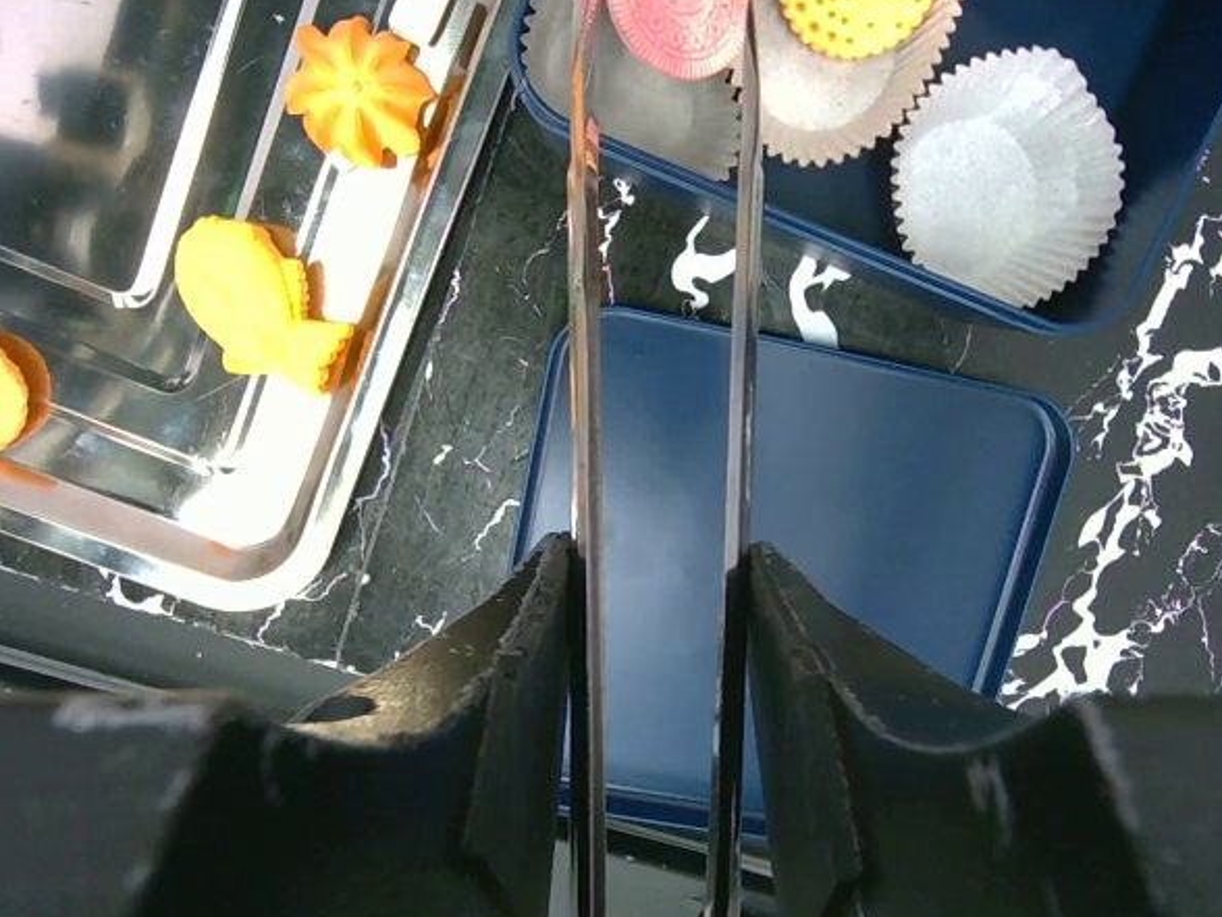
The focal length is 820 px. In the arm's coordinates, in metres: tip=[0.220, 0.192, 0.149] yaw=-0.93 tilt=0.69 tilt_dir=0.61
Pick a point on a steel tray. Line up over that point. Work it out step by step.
Steel tray: pixel (194, 481)
Where the gripper would land: (655, 436)
Error right in the image ≈ -0.161 m
Error up in the image ≈ -0.013 m
Image right, in the arm's axes = (cos(yaw), sin(yaw)) = (cos(-0.93), sin(-0.93)) = (0.598, -0.802)
Image up, in the arm's axes = (-sin(yaw), cos(yaw)) = (0.802, 0.598)
Move = error right × image right + error up × image up = -0.161 × (0.598, -0.802) + (-0.013) × (0.802, 0.598) = (-0.107, 0.121) m
Target = tip + move = (0.220, 0.192) + (-0.107, 0.121) = (0.113, 0.313) m
Distance to move = √((-0.107)² + 0.121²) = 0.162 m
Lined up already (within 0.02 m)? 0.162 ≥ 0.02, so no
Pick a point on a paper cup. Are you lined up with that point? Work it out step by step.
Paper cup: pixel (1006, 154)
Where the gripper would land: (655, 436)
Error right in the image ≈ 0.115 m
Error up in the image ≈ 0.093 m
Image right, in the arm's axes = (cos(yaw), sin(yaw)) = (cos(-0.93), sin(-0.93)) = (0.598, -0.802)
Image up, in the arm's axes = (-sin(yaw), cos(yaw)) = (0.802, 0.598)
Move = error right × image right + error up × image up = 0.115 × (0.598, -0.802) + 0.093 × (0.802, 0.598) = (0.143, -0.037) m
Target = tip + move = (0.220, 0.192) + (0.143, -0.037) = (0.363, 0.155) m
Distance to move = √(0.143² + (-0.037)²) = 0.148 m
Lined up (within 0.02 m)? 0.148 ≥ 0.02, so no
